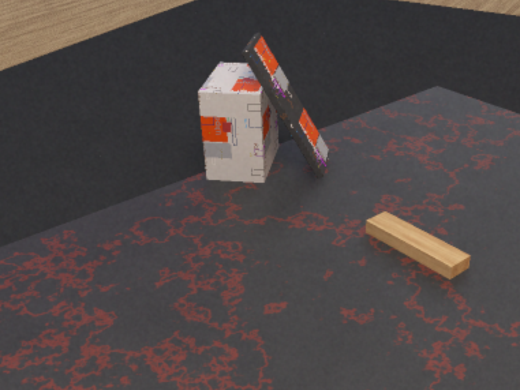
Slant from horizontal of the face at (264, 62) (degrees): 61
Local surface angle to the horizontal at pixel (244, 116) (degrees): 90
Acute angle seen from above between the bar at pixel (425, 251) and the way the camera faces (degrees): 36
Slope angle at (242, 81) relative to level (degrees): 0
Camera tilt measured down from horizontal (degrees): 29
